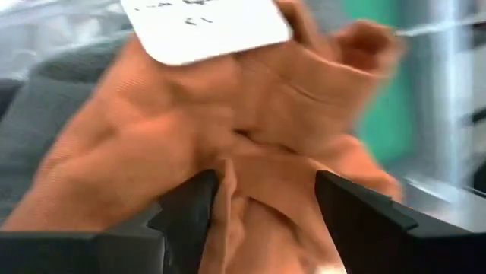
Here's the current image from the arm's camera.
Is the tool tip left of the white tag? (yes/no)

no

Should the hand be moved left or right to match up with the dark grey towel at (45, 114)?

left

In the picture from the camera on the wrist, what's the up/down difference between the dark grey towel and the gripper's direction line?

2.5 centimeters up

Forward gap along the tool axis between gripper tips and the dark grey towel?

about 1.9 centimeters

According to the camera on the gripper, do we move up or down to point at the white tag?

up

